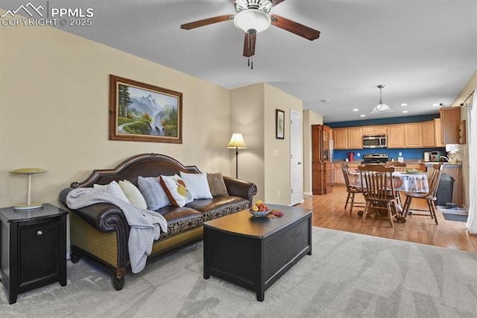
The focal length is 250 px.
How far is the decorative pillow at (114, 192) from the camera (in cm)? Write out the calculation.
Opposite edges: (93, 185), (129, 201)
Physical size ≈ 40.5 cm
Size in the image = √((129 - 93)² + (201 - 185)²) = 39 px
Distance = focal length × physical size / size in the image = 250 × 40.5 / 39 = 259.6 cm
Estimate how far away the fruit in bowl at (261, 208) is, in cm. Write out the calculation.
Opposite edges: (249, 209), (270, 209)
Physical size ≈ 19.7 cm
Size in the image = 270 - 249 = 21 px
Distance = focal length × physical size / size in the image = 250 × 19.7 / 21 = 234.5 cm
